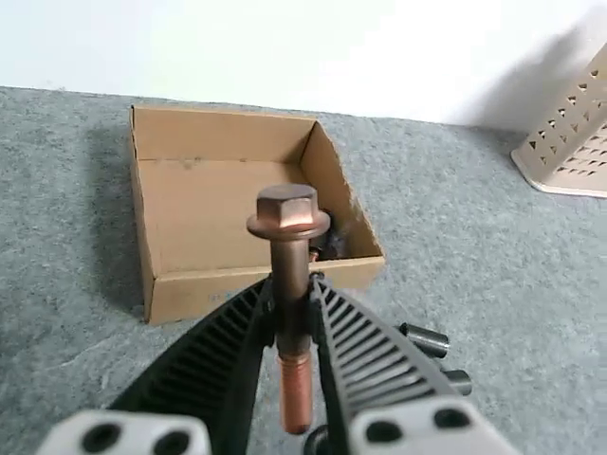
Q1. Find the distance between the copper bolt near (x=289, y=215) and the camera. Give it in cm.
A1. Approx. 11.5 centimetres.

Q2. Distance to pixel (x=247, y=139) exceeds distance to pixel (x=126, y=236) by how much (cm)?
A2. Approx. 6.8 centimetres.

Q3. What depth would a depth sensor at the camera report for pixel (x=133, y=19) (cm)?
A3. Approx. 35.3 centimetres.

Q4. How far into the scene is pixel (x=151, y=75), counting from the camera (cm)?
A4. Approx. 39.4 centimetres.

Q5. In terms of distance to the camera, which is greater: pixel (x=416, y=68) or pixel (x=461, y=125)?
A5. Pixel (x=461, y=125).

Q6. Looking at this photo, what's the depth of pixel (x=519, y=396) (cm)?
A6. Approx. 31.8 centimetres.

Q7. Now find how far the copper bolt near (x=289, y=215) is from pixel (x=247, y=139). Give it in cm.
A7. Approx. 26.8 centimetres.

